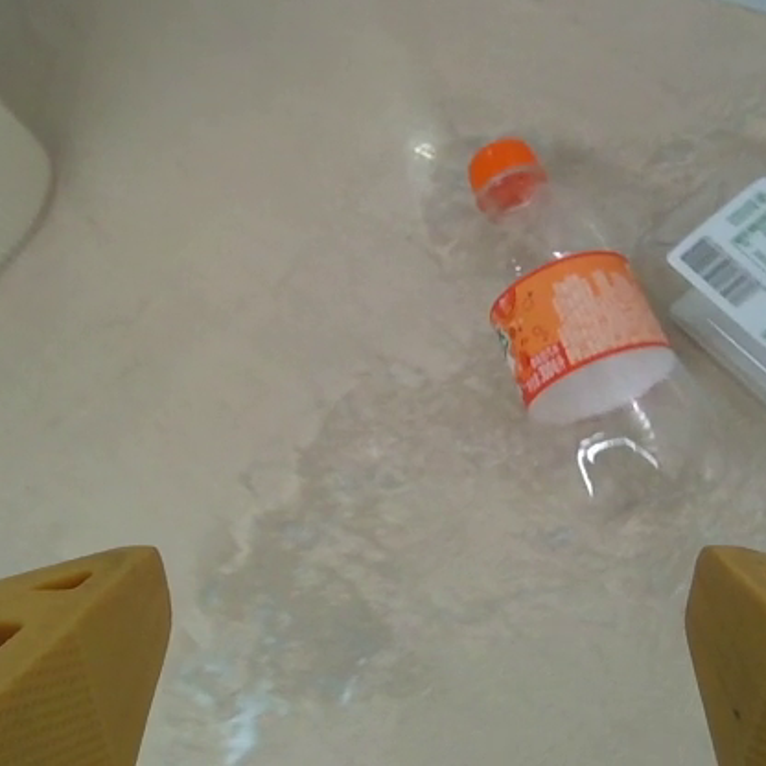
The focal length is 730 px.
**What about the orange bottle @ 569,324, within 410 millimetres of the jaw tips? Reply YES or NO.**
YES.

